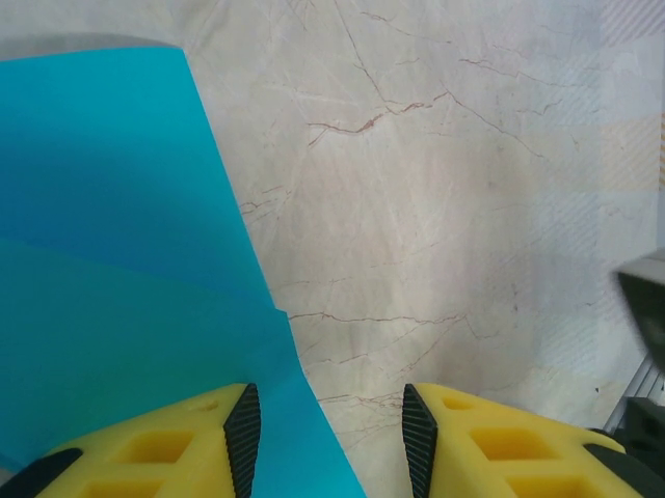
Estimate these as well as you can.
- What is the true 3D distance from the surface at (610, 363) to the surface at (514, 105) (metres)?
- 0.264 m.
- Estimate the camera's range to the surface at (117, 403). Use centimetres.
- 7.6 cm.
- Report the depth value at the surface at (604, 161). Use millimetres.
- 284 mm.
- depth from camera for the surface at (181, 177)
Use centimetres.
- 8.3 cm.
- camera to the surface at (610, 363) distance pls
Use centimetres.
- 33.3 cm.
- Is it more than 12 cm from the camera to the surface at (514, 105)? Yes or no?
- Yes.
